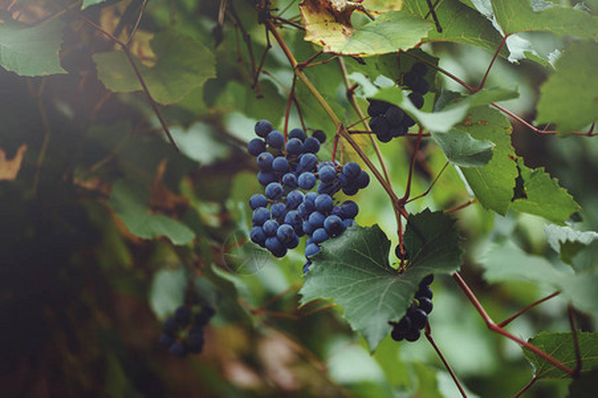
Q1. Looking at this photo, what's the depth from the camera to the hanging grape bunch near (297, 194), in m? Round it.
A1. It's 0.52 m away.

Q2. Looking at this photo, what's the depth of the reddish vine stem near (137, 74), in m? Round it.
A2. It's 0.60 m away.

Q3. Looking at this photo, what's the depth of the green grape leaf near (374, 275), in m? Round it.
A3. It's 0.49 m away.

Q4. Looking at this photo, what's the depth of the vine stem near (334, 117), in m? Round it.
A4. It's 0.54 m away.

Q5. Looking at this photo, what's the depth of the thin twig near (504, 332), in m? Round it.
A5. It's 0.48 m away.

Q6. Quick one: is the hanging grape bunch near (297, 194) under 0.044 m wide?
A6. No.

